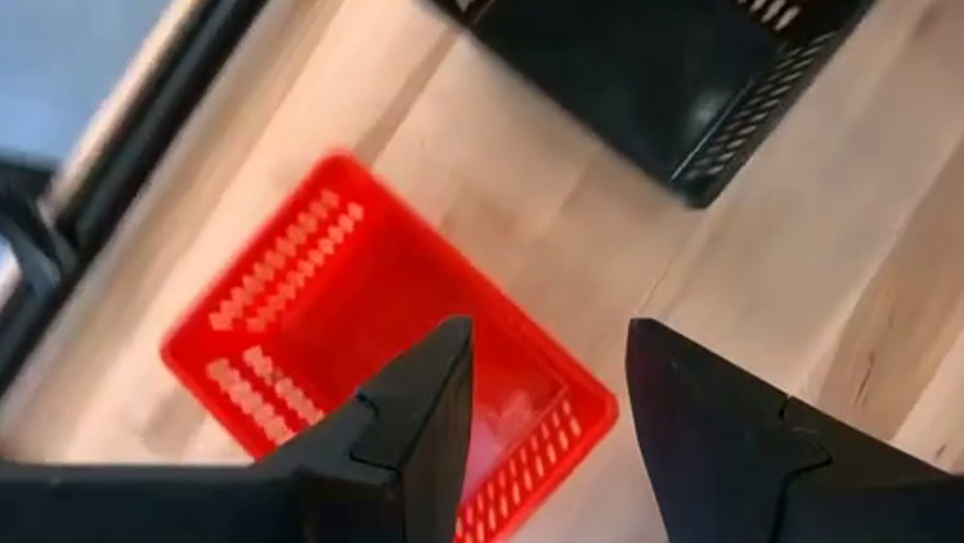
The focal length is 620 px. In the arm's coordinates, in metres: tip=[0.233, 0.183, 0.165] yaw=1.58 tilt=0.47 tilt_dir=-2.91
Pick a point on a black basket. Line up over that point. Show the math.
Black basket: pixel (659, 4)
Spot straight below the gripper: (573, 324)
Offset right in the picture ~ 0.044 m
Offset up in the picture ~ 0.154 m
Picture right, in the arm's axes = (cos(yaw), sin(yaw)) = (cos(1.58), sin(1.58)) = (-0.009, 1.000)
Picture up, in the arm's axes = (-sin(yaw), cos(yaw)) = (-1.000, -0.009)
Move = offset right * picture right + offset up * picture up = 0.044 * (-0.009, 1.000) + 0.154 * (-1.000, -0.009) = (-0.154, 0.043) m
Target = tip + move = (0.233, 0.183) + (-0.154, 0.043) = (0.079, 0.226) m
Length of the move = sqrt((-0.154)**2 + 0.043**2) = 0.160 m
Lined up to begin with (within 0.02 m)? 0.160 >= 0.02, so no
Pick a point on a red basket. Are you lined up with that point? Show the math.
Red basket: pixel (346, 280)
Spot straight below the gripper: (573, 324)
Offset right in the picture ~ -0.111 m
Offset up in the picture ~ 0.022 m
Picture right, in the arm's axes = (cos(yaw), sin(yaw)) = (cos(1.58), sin(1.58)) = (-0.009, 1.000)
Picture up, in the arm's axes = (-sin(yaw), cos(yaw)) = (-1.000, -0.009)
Move = offset right * picture right + offset up * picture up = -0.111 * (-0.009, 1.000) + 0.022 * (-1.000, -0.009) = (-0.021, -0.111) m
Target = tip + move = (0.233, 0.183) + (-0.021, -0.111) = (0.212, 0.072) m
Length of the move = sqrt((-0.021)**2 + (-0.111)**2) = 0.113 m
Lined up (within 0.02 m)? 0.113 >= 0.02, so no
